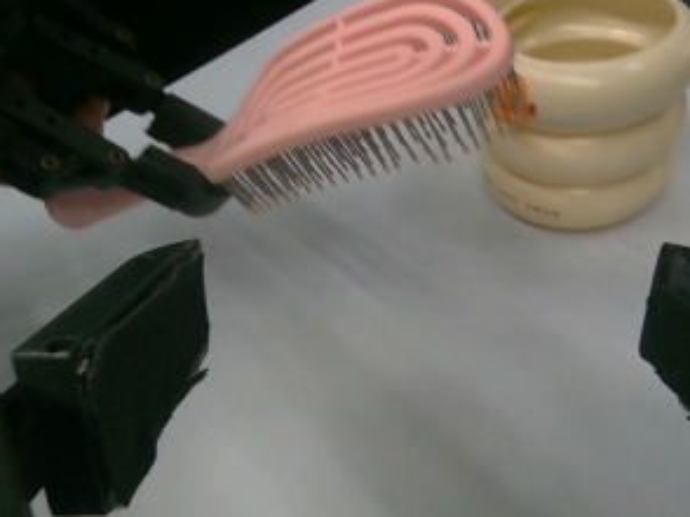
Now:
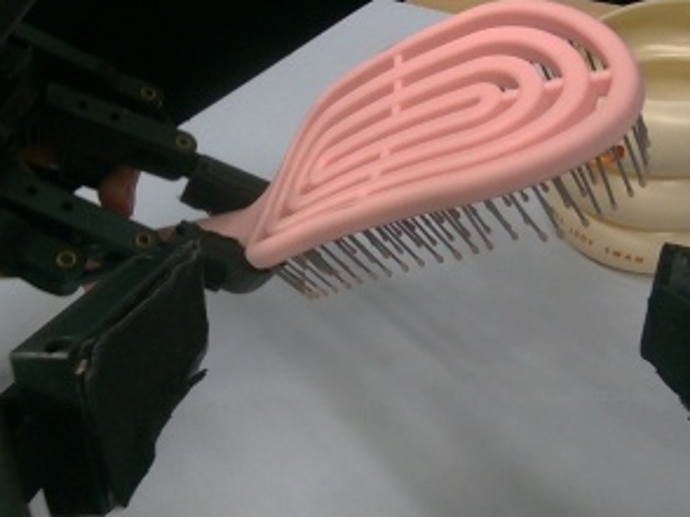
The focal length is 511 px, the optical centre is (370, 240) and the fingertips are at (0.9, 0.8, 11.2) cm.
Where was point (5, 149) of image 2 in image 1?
out of view
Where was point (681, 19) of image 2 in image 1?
[592, 3]
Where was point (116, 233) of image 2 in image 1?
[92, 148]
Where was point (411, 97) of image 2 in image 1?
[348, 53]
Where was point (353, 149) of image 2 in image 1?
[299, 91]
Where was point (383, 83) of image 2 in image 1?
[327, 41]
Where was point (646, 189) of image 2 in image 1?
[559, 146]
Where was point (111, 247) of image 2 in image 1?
[88, 160]
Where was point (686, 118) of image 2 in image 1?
[585, 79]
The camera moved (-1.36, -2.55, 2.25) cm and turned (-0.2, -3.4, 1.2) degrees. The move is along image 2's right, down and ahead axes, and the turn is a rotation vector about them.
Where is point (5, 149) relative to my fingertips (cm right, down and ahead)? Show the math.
Same point in image 1: out of view, so can't triangulate
Depth ≈ 14.9 cm
Right of the camera ≈ -10.8 cm
Down from the camera ≈ -2.7 cm
Offset = (right, down, depth) - fingertips = (-10.8, -2.7, 14.9) - (0.9, 0.8, 11.2) = (-11.7, -3.5, 3.7) cm
Would the fingertips close on that exact spot? no
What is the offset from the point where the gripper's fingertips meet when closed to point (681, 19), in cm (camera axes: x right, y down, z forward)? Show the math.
Same point in image 1: (592, 3)
Lens distortion: small
Corrected for the turn = (592, 3) rotated by (0.2, 3.4, -1.2) degrees = (624, -11)
Disparity in x = 624 - 681 = -57 px
Pixels from centre = 624 - 370 = 254 px
Depth = (focal length * move right - pixels from centre * move ahead) / disparity = (511 * (-1.36) - 254 * 2.25) / (-57) = (-694.96 - 571.5) / (-57) = -1266.46 / (-57) = 22.2 cm
Right of the camera = (x - centre x) * depth / focal length = (681 - 370) * 22.2 / 511 = 13.5 cm
Down from the camera = (y - centre y) * depth / focal length = (19 - 240) * 22.2 / 511 = -9.6 cm
Offset = (right, down, depth) - fingertips = (13.5, -9.6, 22.2) - (0.9, 0.8, 11.2) = (12.6, -10.4, 11.0) cm
Would the fingertips close on that exact spot? no
